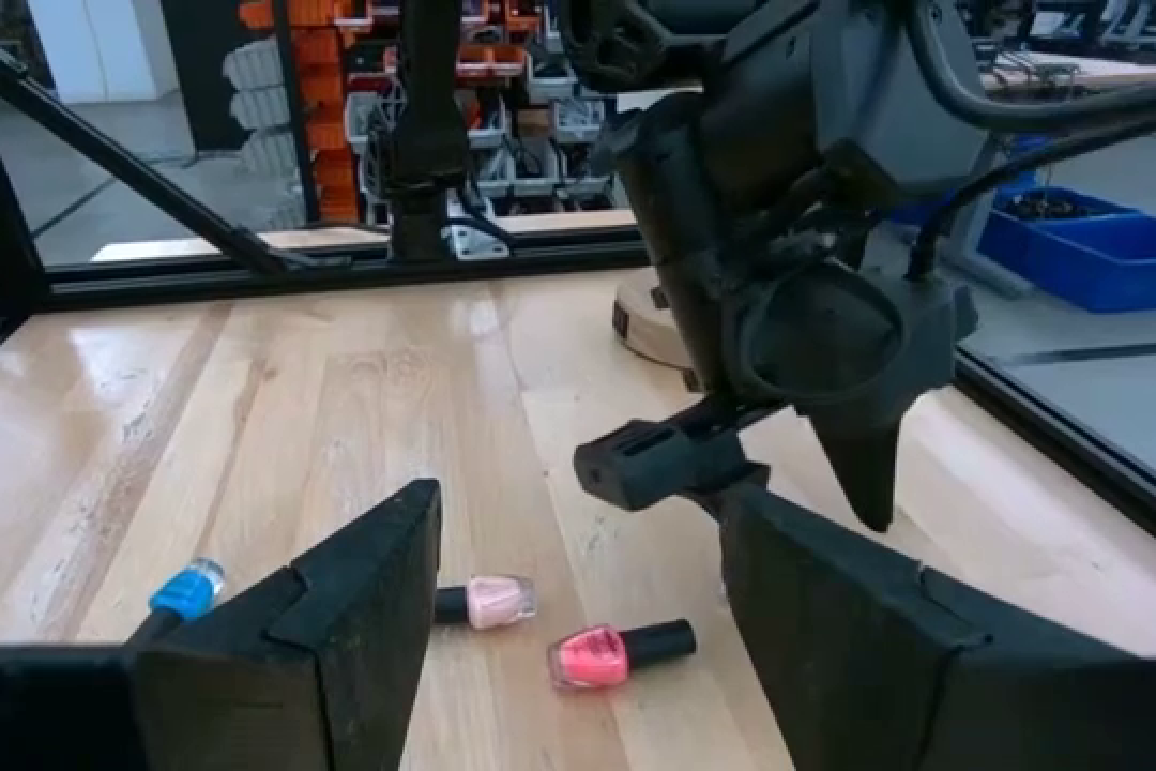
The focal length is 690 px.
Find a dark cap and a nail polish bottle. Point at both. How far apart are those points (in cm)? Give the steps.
Dark cap: pixel (664, 641), depth: about 29.0 cm
Nail polish bottle: pixel (594, 656), depth: about 28.4 cm
Offset in the image plane: about 3.1 cm
Depth offset = 29.0 - 28.4 = 0.6 cm
Straight-line distance = sqrt(offset in the image plane^2 + depth offset^2) = sqrt(3.1^2 + 0.6^2) = 3.2 cm
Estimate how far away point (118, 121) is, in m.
4.490
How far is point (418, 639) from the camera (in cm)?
8.9
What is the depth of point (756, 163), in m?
0.233
